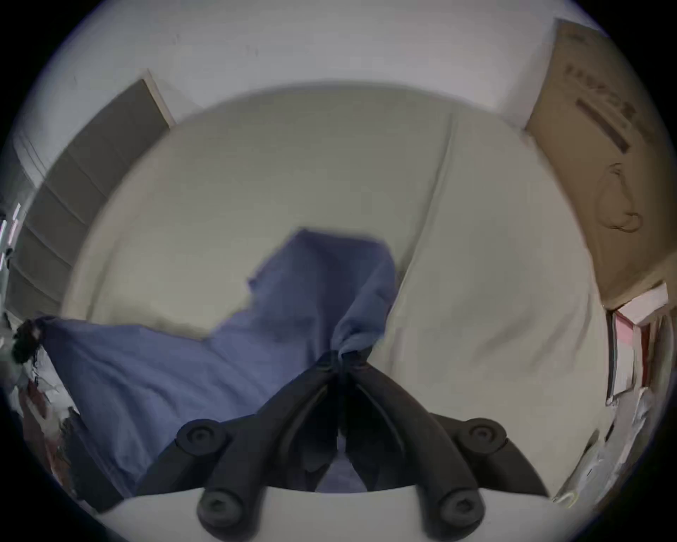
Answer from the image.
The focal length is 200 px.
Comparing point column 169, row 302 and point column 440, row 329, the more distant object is point column 169, row 302.
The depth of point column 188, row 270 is 0.188 metres.
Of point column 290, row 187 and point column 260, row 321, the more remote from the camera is point column 290, row 187.
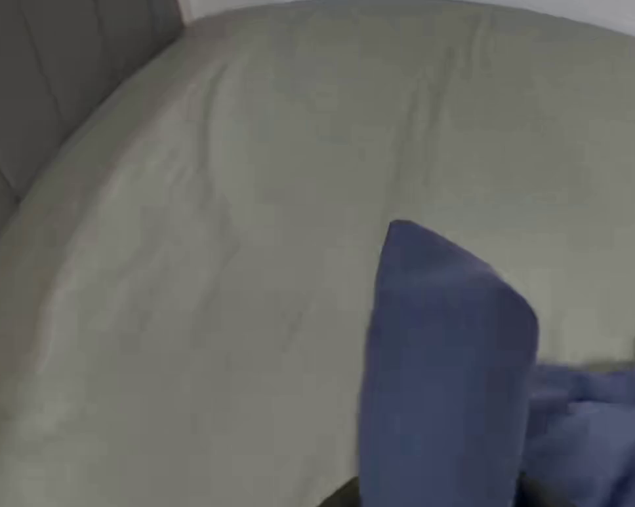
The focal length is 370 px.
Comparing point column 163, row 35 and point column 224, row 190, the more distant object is point column 163, row 35.
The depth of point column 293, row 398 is 0.234 metres.
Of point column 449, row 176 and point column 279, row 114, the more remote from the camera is point column 279, row 114.
